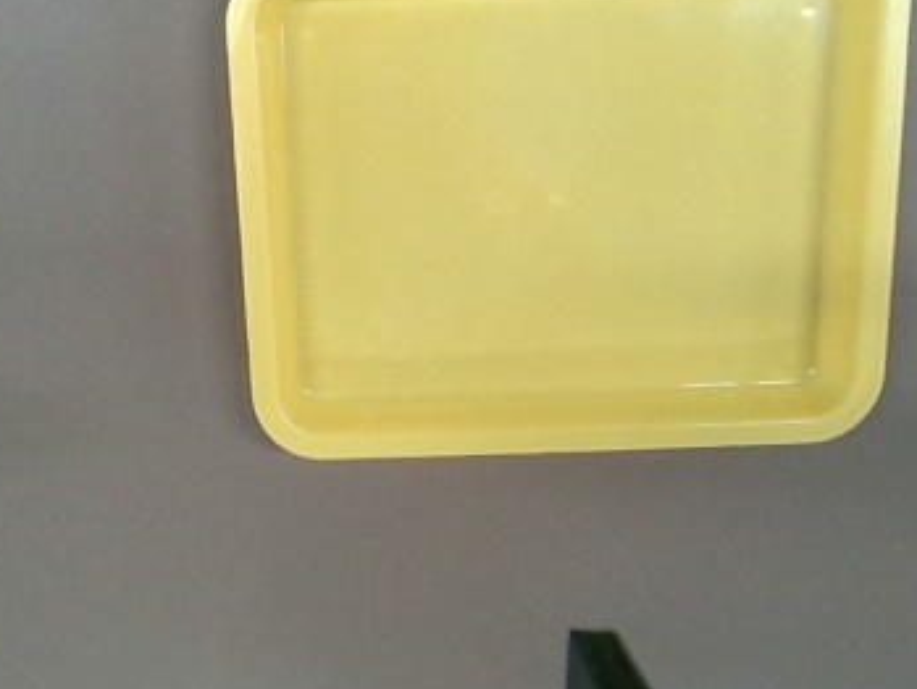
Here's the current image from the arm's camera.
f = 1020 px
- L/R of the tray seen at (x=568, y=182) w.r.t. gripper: right
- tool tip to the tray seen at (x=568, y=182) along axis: 384 mm
